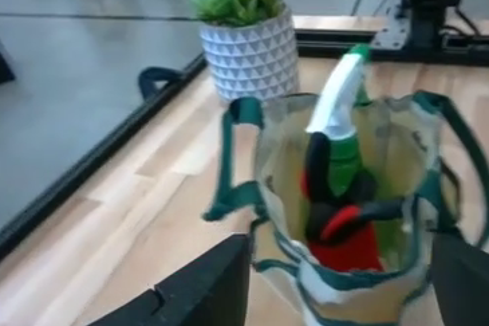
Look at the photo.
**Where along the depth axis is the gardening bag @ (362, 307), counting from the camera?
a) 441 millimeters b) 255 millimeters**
b) 255 millimeters

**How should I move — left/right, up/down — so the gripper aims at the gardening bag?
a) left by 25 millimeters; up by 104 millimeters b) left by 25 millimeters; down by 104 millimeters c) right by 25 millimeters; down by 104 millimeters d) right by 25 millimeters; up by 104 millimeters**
c) right by 25 millimeters; down by 104 millimeters

